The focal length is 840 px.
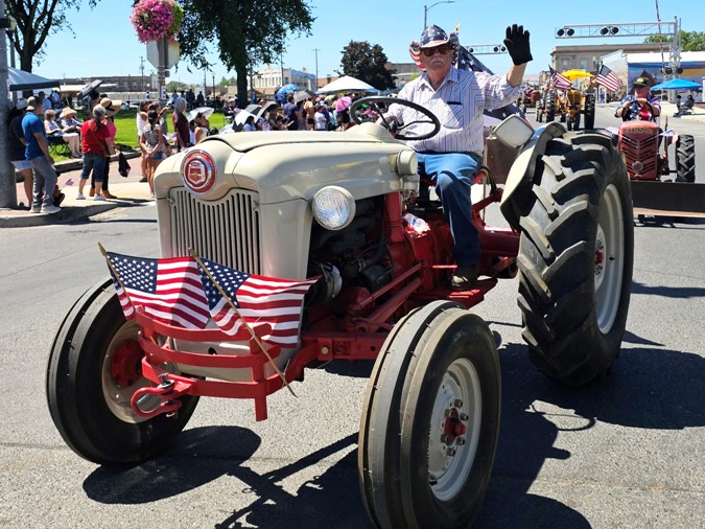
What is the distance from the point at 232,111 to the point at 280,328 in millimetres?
35222

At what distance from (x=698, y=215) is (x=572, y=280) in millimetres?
7713

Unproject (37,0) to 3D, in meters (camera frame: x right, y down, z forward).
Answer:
(-16.01, -13.39, 42.51)

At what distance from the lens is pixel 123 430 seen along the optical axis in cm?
406

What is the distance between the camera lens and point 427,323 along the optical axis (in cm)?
330

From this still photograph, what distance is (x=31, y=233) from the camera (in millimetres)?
12523

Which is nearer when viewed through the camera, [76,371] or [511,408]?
[76,371]

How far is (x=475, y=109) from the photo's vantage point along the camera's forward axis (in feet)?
16.9

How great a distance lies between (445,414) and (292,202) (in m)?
1.07

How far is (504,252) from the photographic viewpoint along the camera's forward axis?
5.50 m

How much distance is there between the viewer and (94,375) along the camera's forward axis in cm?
396

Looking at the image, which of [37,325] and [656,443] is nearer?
[656,443]

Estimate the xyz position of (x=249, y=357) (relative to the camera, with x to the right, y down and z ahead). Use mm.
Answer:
(-408, 365, 3328)

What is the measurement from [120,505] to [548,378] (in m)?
2.68

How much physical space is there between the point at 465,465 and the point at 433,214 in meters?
1.99

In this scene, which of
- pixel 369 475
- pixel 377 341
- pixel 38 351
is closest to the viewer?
pixel 369 475

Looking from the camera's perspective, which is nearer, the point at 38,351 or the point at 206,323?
the point at 206,323

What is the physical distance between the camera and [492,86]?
16.9 ft

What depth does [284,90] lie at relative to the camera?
27694mm

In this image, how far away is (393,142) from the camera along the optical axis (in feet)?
14.5

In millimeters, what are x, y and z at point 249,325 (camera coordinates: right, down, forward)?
(-410, 242, 3343)

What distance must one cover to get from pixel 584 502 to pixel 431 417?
2.97ft

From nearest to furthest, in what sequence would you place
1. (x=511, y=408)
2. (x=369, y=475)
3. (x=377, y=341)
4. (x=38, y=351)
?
(x=369, y=475)
(x=377, y=341)
(x=511, y=408)
(x=38, y=351)
